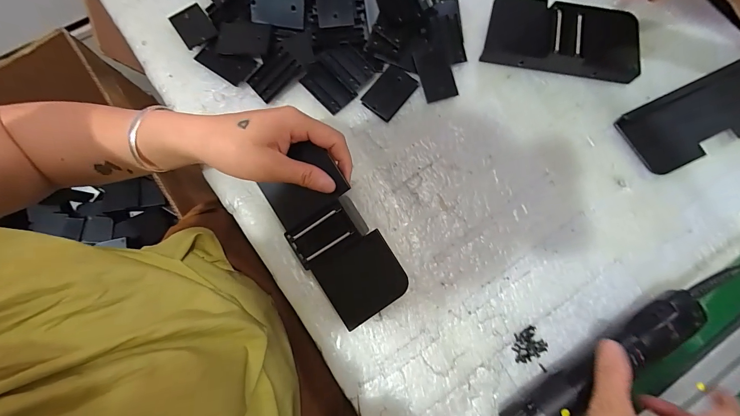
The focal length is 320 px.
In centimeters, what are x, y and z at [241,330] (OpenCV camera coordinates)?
(-11.0, 10.5, 27.7)

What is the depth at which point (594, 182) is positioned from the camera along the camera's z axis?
33.0 centimetres

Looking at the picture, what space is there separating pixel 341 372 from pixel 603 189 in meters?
0.317

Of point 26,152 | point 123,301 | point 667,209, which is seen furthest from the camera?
point 667,209

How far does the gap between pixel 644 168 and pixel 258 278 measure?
0.469 metres

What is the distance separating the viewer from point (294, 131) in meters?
0.250

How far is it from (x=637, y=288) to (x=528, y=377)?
13.9cm

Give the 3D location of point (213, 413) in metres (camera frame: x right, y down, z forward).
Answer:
(-0.095, 0.125, 0.195)

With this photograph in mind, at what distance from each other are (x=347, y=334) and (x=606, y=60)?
388 mm

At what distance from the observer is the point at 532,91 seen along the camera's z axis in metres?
0.349

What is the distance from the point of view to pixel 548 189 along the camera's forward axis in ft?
1.080

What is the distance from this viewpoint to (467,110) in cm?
34.3

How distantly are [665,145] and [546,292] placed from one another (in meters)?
0.201

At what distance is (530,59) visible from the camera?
338 millimetres

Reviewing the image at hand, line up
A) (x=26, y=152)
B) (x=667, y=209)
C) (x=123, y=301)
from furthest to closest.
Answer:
(x=667, y=209) → (x=26, y=152) → (x=123, y=301)

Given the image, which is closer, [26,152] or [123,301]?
[123,301]

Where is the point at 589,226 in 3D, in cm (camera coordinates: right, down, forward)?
(22.0, 1.8, 32.2)

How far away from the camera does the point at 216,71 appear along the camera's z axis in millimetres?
339

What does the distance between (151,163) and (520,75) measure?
378 mm

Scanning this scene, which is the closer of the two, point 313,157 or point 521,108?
point 313,157

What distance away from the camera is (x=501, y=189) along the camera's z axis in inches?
12.90

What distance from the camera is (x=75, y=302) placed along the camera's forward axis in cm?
19.1

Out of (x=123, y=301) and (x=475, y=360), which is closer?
(x=123, y=301)
